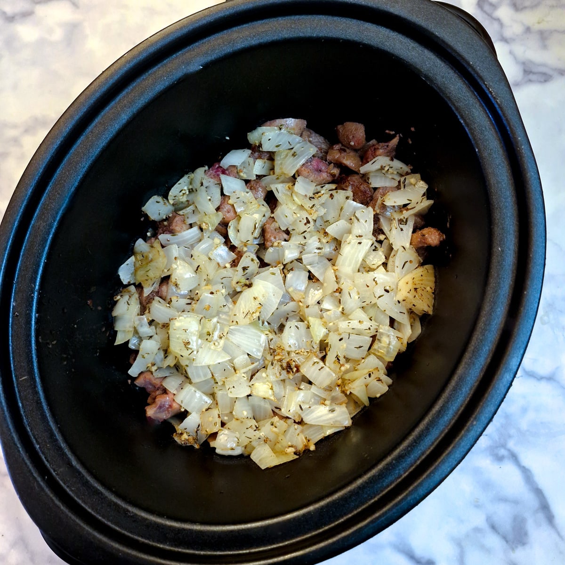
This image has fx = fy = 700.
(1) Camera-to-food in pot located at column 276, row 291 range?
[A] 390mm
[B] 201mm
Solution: A
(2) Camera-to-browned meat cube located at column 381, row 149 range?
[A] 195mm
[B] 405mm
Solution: B
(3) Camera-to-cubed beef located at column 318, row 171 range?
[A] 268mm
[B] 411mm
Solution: B
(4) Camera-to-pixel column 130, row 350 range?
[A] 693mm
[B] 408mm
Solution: B
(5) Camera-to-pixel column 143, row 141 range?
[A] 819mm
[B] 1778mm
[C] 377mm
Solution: C
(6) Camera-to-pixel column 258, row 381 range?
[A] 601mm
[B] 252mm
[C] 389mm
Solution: C
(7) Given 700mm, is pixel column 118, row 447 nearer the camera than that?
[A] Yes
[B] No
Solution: A
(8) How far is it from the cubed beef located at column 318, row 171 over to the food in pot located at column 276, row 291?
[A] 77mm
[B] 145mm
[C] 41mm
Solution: A
